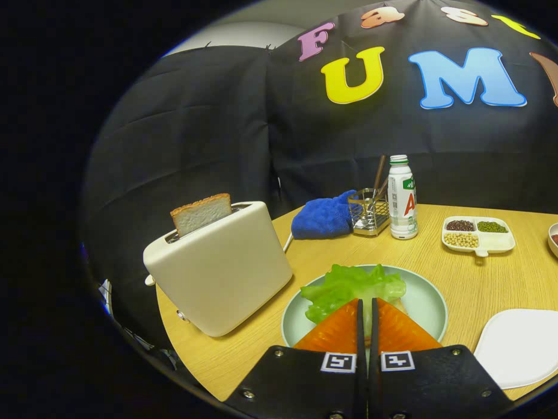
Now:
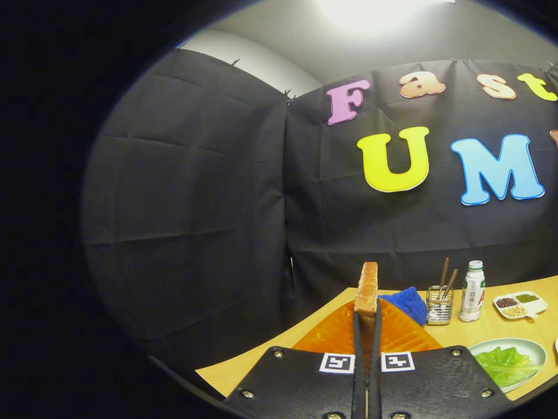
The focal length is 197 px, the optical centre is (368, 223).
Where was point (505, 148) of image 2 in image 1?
[471, 58]
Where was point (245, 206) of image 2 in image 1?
[231, 139]
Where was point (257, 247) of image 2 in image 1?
[243, 171]
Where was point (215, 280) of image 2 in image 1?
hidden
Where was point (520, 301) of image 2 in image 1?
[480, 228]
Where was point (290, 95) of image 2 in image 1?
[271, 47]
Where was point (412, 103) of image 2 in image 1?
[371, 31]
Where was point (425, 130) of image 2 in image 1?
[381, 48]
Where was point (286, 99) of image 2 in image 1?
[268, 51]
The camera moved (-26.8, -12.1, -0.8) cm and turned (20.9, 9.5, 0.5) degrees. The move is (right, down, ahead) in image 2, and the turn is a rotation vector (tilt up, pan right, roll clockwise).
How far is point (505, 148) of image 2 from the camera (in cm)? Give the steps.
In image 1: (471, 58)
Lens distortion: too large to triangulate
Depth by eye ≈ 55.2 cm
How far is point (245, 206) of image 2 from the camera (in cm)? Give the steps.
In image 1: (231, 139)
Lens distortion: too large to triangulate
Depth by eye ≈ 69.5 cm
